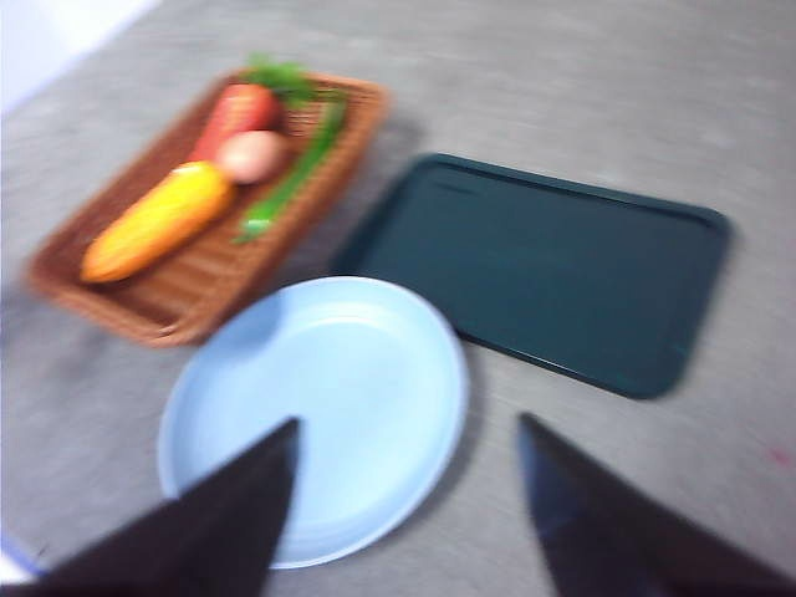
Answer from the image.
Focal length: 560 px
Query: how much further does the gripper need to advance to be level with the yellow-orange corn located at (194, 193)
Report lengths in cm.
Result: 36.8cm in the pointing direction.
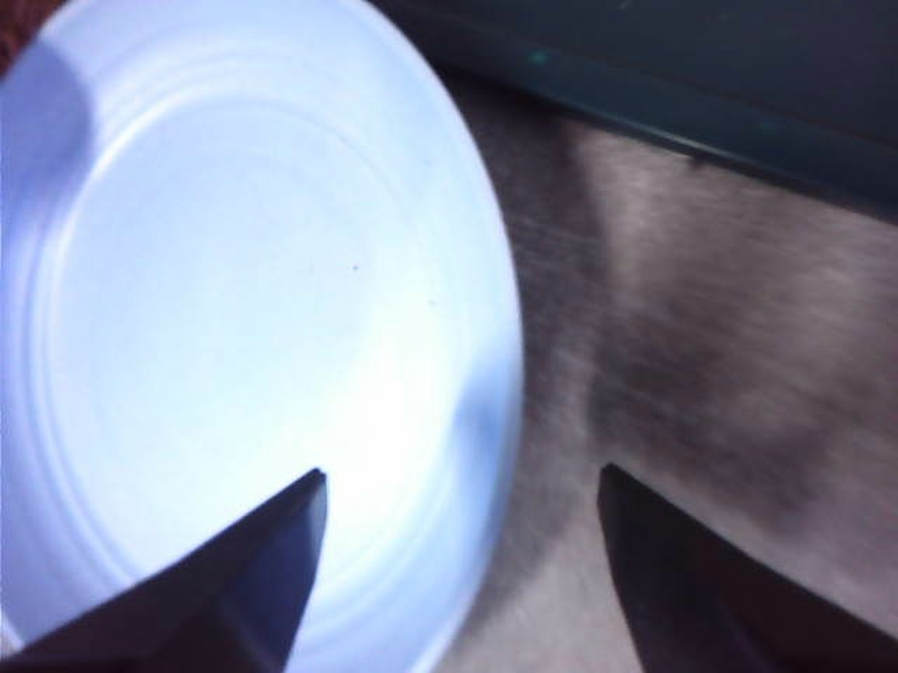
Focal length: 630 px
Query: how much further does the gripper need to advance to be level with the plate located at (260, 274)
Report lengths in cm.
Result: 6.1cm in the pointing direction.
